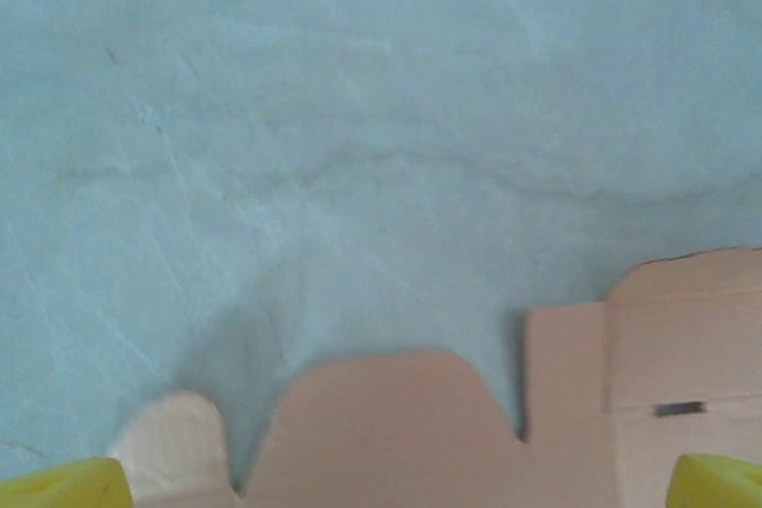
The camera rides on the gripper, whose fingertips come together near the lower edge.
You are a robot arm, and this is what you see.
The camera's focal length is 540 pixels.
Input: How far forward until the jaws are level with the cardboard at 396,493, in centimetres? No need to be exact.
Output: Counting only the direction the gripper points, the cardboard at 396,493 is ahead of the jaw tips by 7 cm.
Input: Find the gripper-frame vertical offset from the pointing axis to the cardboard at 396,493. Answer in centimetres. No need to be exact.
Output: The up/down offset of the cardboard at 396,493 from the tool axis, in the tool frame, is 8 cm down.
